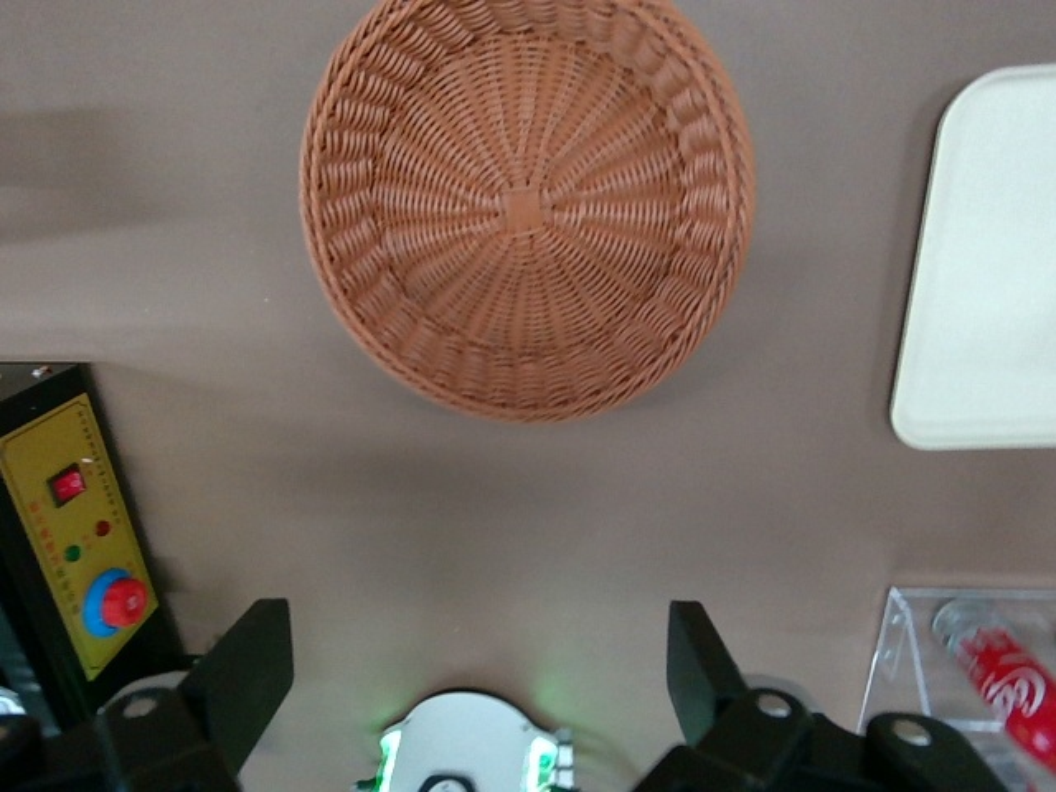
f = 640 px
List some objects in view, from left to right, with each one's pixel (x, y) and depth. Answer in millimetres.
1. yellow black control box: [83, 614]; 534 mm
2. brown wicker basket: [532, 210]; 449 mm
3. clear plastic container: [911, 670]; 600 mm
4. white plastic tray: [977, 360]; 477 mm
5. red soda bottle: [1015, 685]; 484 mm

